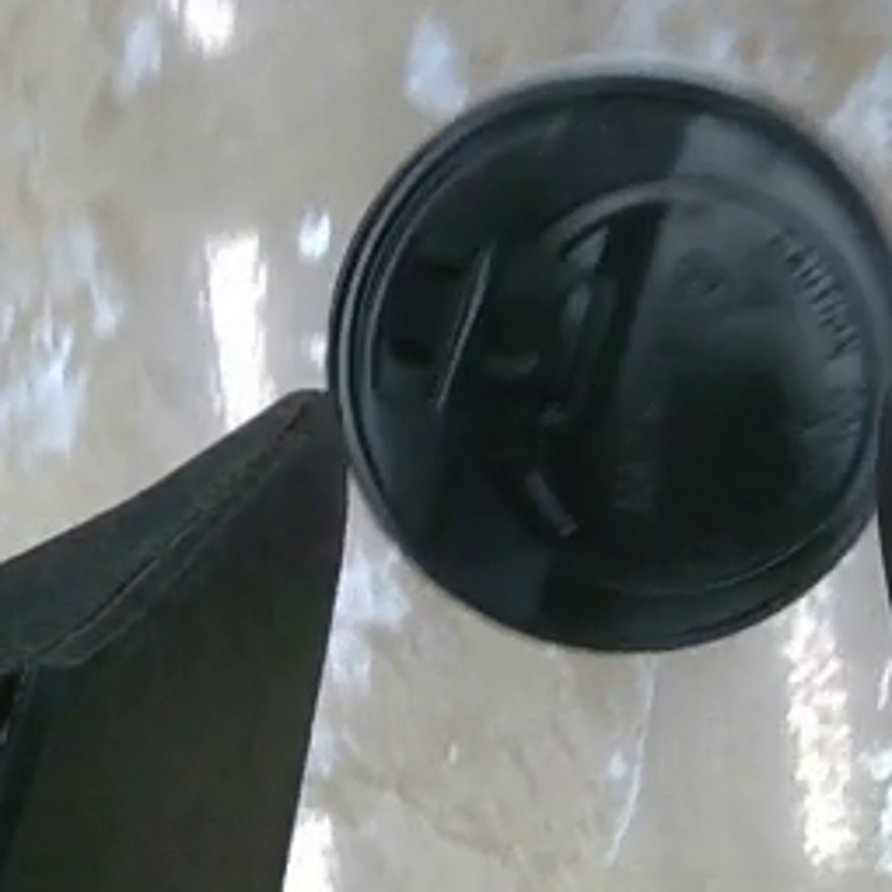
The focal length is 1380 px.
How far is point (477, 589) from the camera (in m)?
0.20
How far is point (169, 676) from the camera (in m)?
0.09
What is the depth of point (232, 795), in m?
0.10
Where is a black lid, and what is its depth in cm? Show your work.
Location: (620, 320)
Opposite edges: (534, 635), (697, 81)
Span in pixels = sqrt((697 - 534)^2 + (635 - 81)^2) = 577 px
Physical span: about 8.4 cm
Distance = focal length * physical span / span in pixels = 1380 * 8.4 / 577 = 20.1 cm
